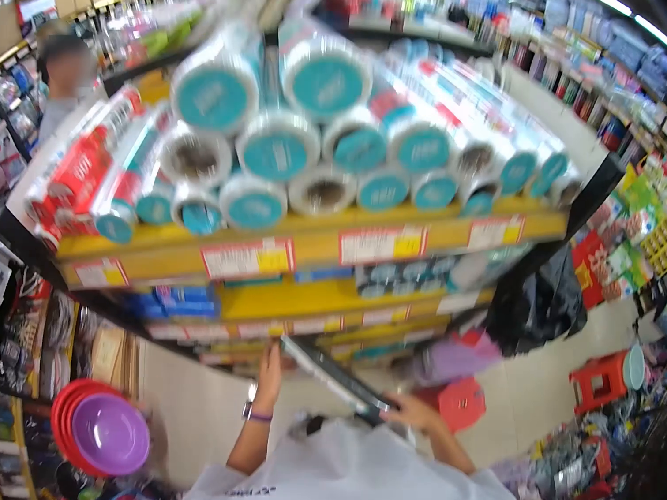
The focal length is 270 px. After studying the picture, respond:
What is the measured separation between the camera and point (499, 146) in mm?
205

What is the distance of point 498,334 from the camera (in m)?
0.510

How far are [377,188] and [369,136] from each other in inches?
2.47

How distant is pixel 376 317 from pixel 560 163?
1.291 feet

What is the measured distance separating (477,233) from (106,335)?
74.66 inches

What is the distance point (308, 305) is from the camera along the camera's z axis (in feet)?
1.545

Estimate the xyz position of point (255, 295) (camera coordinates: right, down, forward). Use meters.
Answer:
(-0.141, 0.083, 0.474)

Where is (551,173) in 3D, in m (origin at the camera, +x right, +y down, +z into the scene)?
(0.255, -0.088, 0.229)

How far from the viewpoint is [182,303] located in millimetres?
408

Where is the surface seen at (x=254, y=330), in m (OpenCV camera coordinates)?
(-0.144, 0.147, 0.464)

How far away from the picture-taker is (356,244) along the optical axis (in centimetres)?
26.5

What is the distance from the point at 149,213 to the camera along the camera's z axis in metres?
0.232

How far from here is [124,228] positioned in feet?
0.725

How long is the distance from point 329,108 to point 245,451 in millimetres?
549

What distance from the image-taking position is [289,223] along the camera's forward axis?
0.247 meters

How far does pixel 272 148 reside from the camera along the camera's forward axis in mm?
181

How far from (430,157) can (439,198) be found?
0.202 ft
